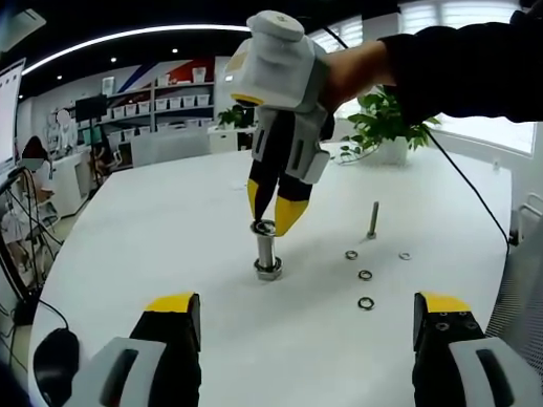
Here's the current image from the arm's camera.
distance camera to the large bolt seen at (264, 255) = 25.0 centimetres
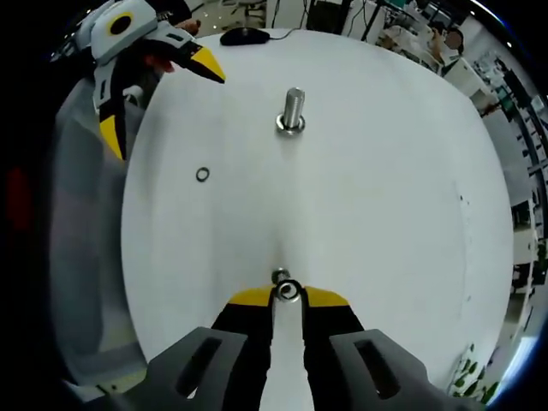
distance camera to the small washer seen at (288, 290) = 12.7 centimetres
